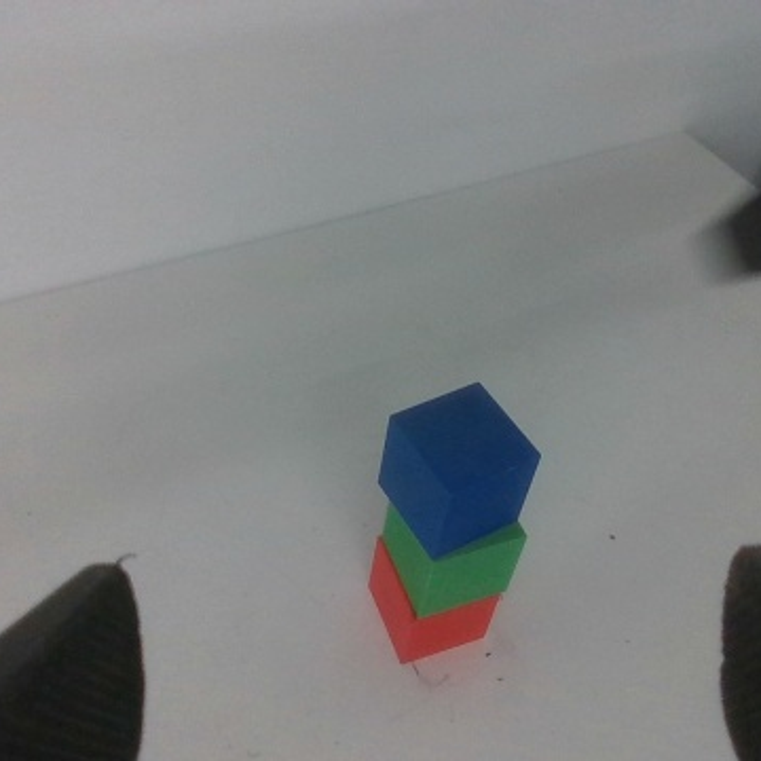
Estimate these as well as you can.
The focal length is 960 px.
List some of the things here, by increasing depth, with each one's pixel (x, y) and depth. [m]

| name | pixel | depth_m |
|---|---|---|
| blue cube | [455, 466] | 0.430 |
| green cube | [485, 567] | 0.463 |
| red cube | [413, 637] | 0.496 |

